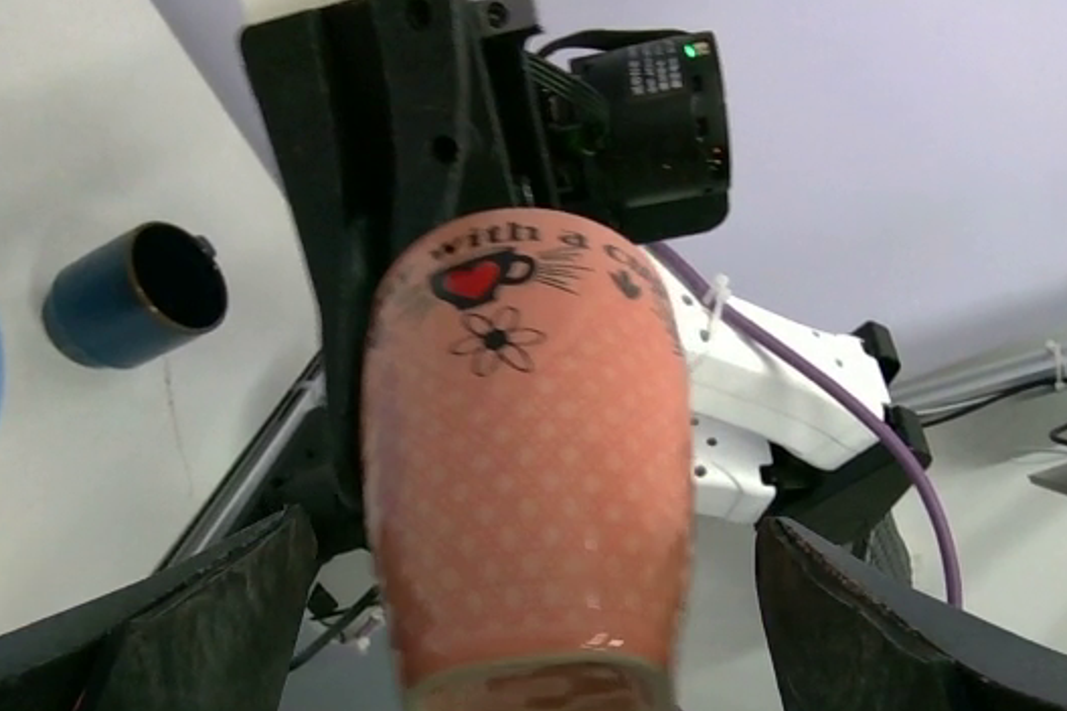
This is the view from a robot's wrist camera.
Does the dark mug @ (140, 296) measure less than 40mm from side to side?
no
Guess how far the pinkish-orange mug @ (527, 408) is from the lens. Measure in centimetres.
I'd estimate 12.8cm.
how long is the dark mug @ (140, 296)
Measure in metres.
0.095m, roughly.
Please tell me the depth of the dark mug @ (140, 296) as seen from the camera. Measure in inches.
Depth: 15.7in.
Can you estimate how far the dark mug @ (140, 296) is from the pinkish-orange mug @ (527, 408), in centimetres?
They're about 34.6cm apart.
